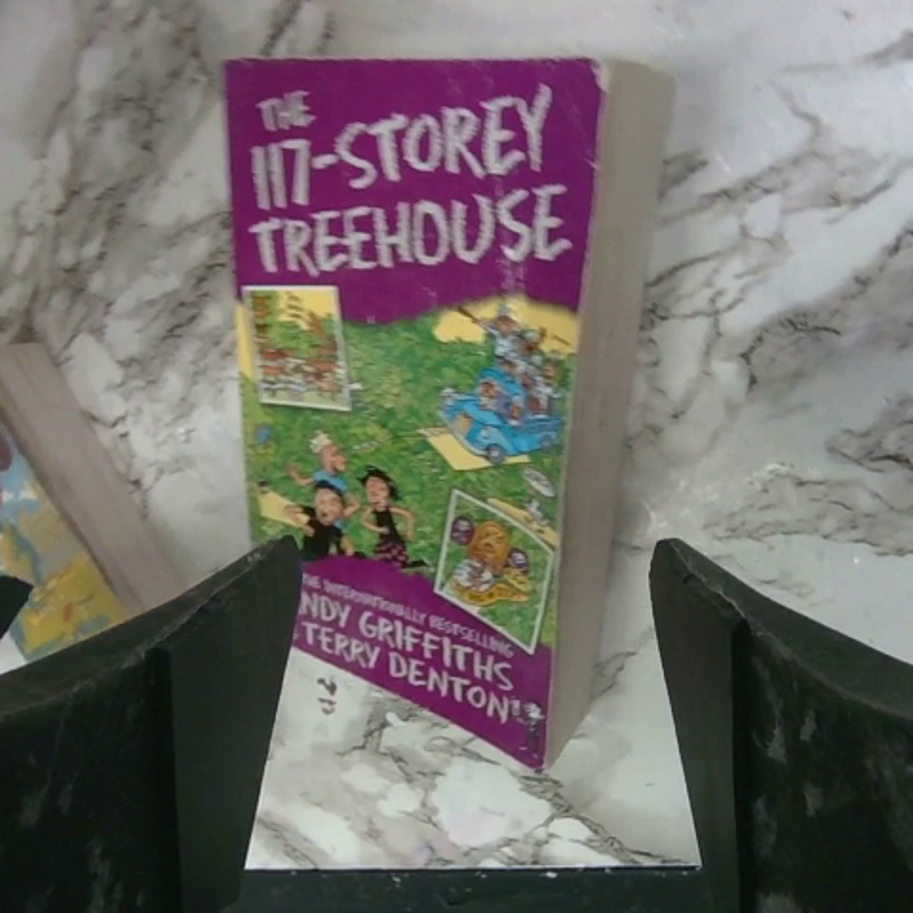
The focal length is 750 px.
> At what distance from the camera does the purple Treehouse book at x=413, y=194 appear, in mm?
194 mm
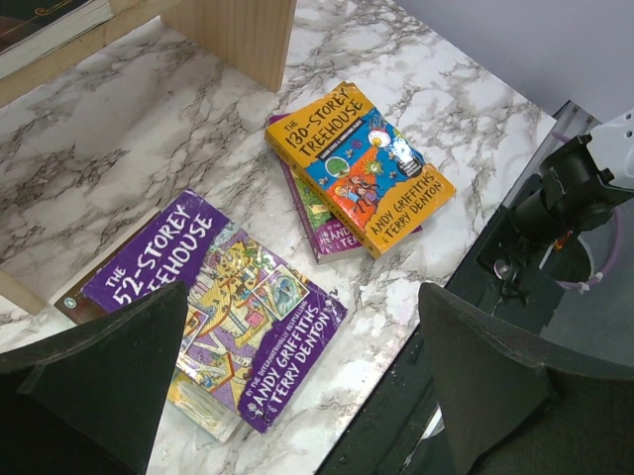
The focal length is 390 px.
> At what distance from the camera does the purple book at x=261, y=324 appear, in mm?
345 mm
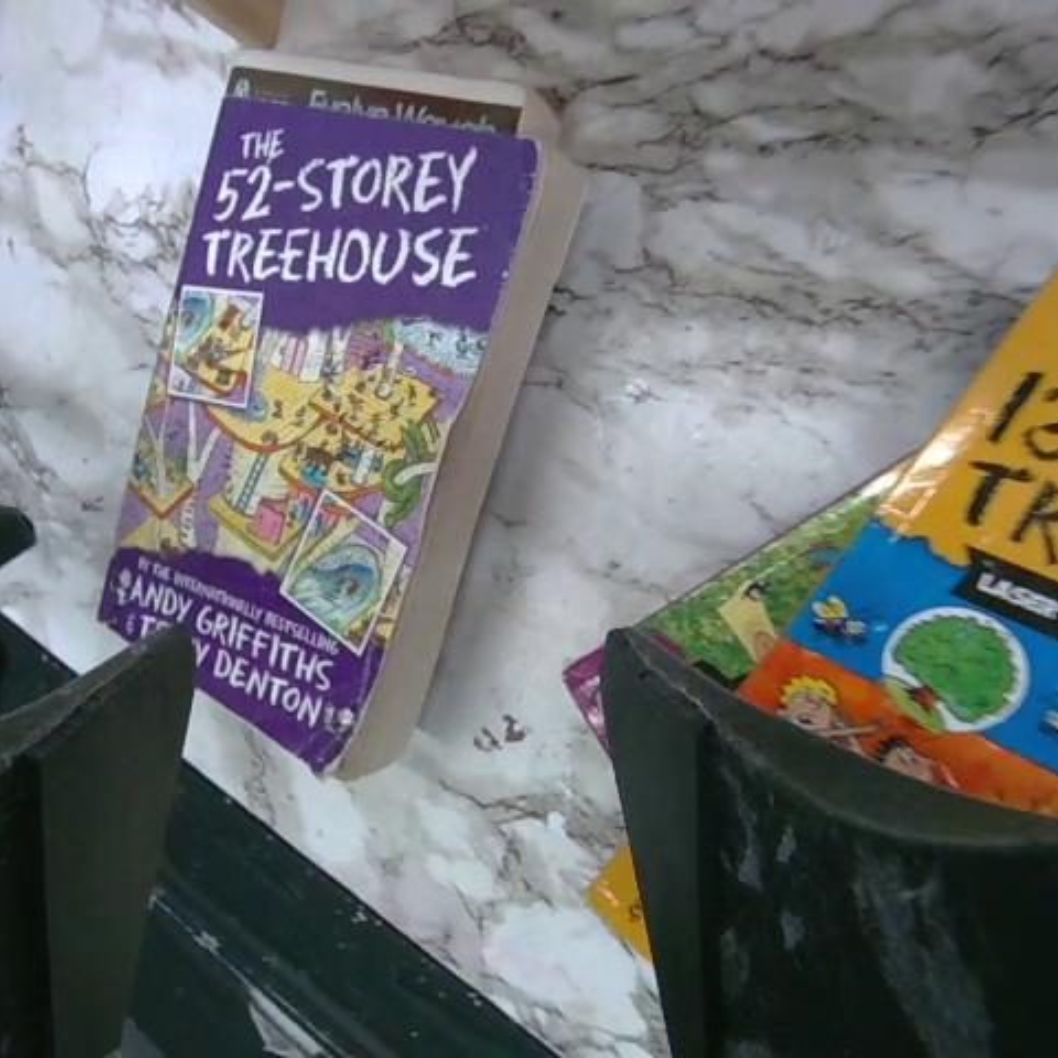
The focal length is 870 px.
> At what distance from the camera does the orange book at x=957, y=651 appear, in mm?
195 mm
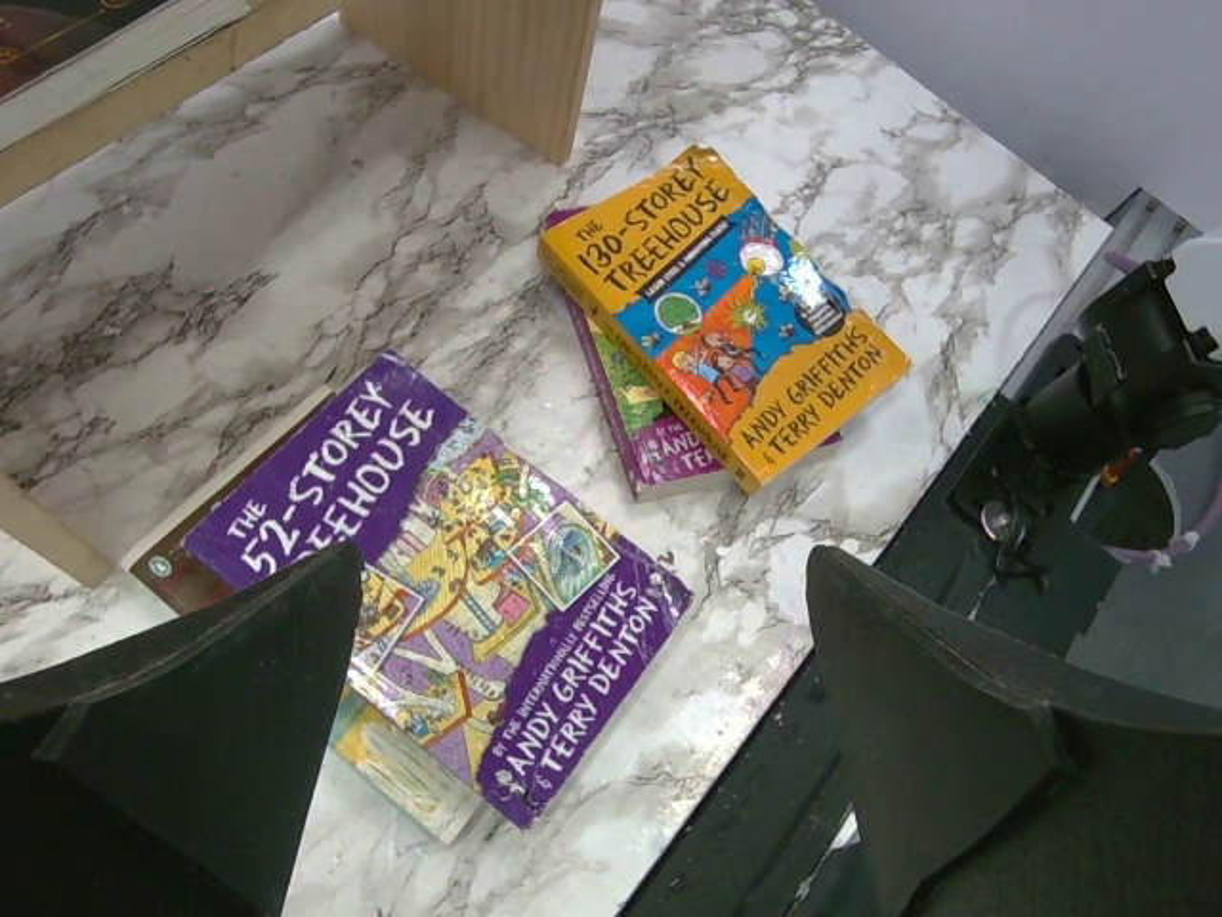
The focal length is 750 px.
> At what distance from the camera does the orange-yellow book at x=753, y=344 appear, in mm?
438 mm
